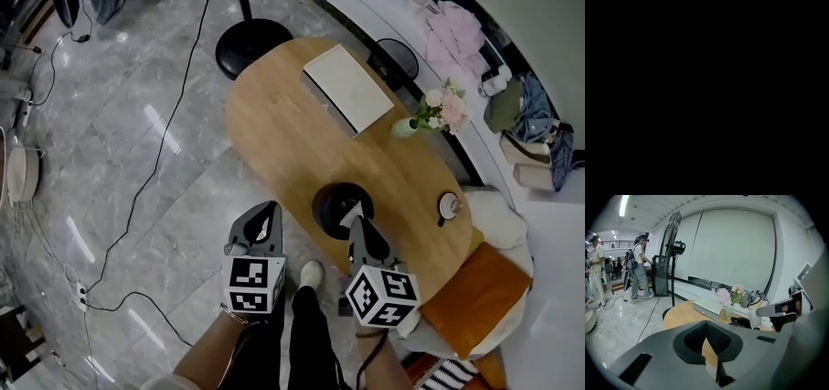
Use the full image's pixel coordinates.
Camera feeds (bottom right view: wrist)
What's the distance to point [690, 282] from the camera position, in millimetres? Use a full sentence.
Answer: Looking through the camera, point [690, 282] is about 1598 mm away.
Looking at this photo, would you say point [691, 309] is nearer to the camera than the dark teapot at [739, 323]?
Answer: No
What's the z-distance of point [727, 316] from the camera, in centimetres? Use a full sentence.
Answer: From the lens, point [727, 316] is about 49.3 cm away.
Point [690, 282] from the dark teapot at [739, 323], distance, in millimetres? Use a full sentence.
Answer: In the real scene, point [690, 282] and the dark teapot at [739, 323] are separated by 1585 mm, point to point.
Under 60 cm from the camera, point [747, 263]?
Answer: No
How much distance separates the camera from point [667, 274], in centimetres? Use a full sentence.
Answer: The range from the camera to point [667, 274] is 125.3 cm.
